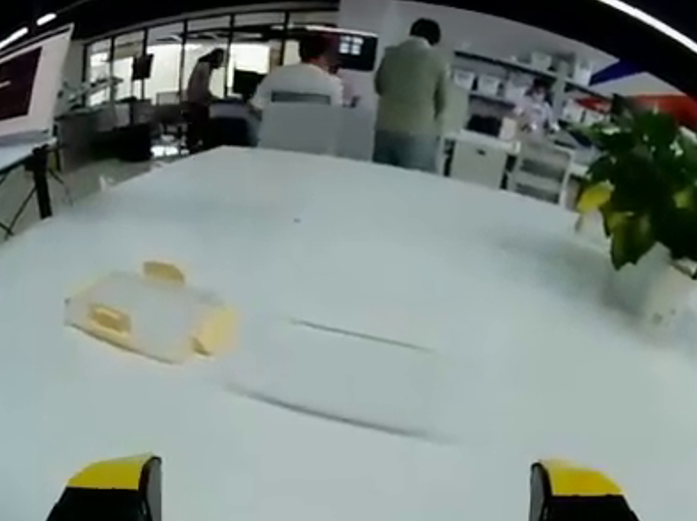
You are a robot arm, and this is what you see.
**Which is farther from the spot the photo was taken from, the point at (258,392) or the point at (305,507)? Reply in plain English.**
Between the point at (258,392) and the point at (305,507), the greater distance from the camera belongs to the point at (258,392).

**Distance of the point at (224,380) from the lens? Reply in plain English.**
The camera sees the point at (224,380) at a depth of 285 millimetres.

**I'd like the distance from the camera to the point at (524,458). Reply in plain English.**
The point at (524,458) lies at roughly 240 millimetres from the camera.

**Is the point at (130,78) more than 2000 millimetres from where the picture was taken?**
Yes

